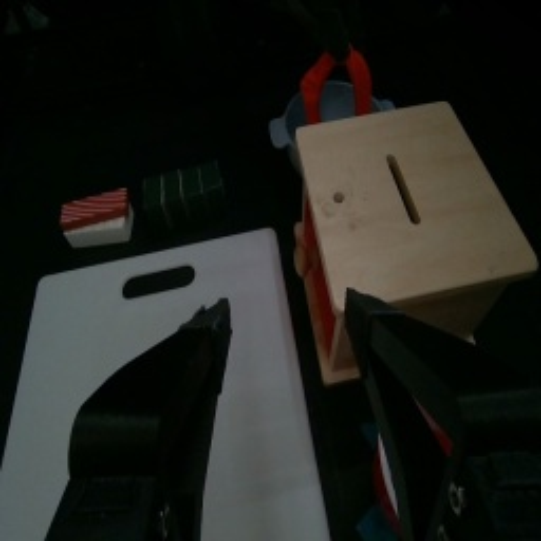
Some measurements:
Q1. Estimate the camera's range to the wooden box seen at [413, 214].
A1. 9.0 in

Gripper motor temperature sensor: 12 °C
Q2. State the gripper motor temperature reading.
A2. 12 °C

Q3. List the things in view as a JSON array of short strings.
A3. ["white board", "wooden box", "red and white block", "dark green striped block", "blue-grey pot", "red-handled tool", "black gripper fingers"]

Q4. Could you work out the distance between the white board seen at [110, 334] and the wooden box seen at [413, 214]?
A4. 10.6 in

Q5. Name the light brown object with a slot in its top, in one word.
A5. Box

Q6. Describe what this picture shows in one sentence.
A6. A dim view past two black gripper fingers shows a white board with a handle slot, a wooden box, two small striped blocks and a pot with a red-handled object by it on a dark surface.

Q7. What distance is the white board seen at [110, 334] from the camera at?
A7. 12.1 in

